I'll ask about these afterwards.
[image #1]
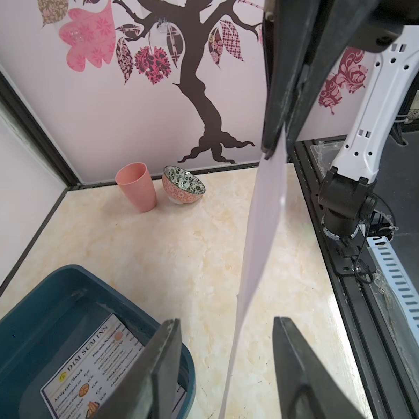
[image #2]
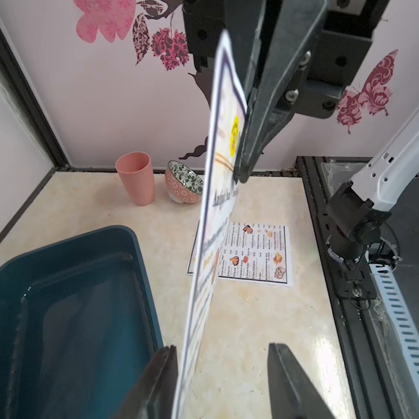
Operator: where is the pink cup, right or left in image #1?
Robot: Left.
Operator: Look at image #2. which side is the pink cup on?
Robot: Left.
